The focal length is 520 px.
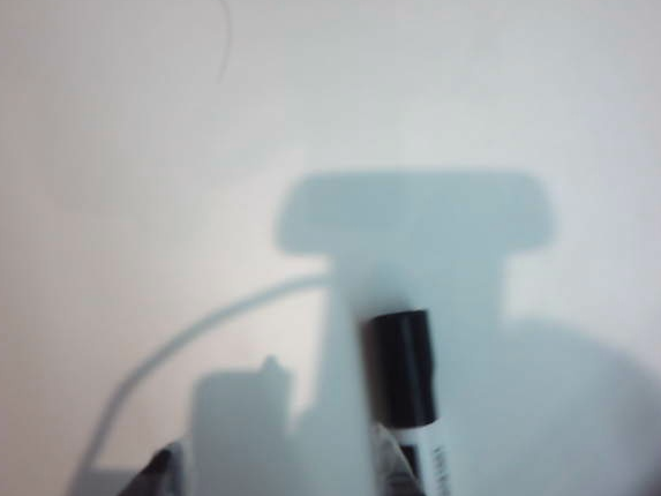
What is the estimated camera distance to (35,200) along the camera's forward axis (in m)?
0.174

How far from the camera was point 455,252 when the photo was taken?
0.525 feet

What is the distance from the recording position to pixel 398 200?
163mm

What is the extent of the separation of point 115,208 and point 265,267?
0.175ft

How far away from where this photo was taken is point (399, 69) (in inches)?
6.53

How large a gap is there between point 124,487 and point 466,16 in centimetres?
15.6

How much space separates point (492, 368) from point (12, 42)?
192 mm

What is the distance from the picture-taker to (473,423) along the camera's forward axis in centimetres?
15.6

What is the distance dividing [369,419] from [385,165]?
0.078m

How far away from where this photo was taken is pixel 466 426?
156 millimetres

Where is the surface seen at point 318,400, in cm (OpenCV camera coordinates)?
(-0.4, 4.7, 16.0)

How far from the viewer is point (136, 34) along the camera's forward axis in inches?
6.95

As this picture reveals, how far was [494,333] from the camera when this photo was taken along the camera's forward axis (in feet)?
0.516

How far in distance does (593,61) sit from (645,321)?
3.11 inches

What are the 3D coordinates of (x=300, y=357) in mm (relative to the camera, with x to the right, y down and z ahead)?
(-9, 34, 161)

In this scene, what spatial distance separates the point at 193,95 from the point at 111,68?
3.0 cm

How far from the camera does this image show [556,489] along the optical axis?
0.153 meters

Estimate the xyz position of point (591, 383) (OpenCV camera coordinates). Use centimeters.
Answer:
(7.6, 4.0, 15.4)
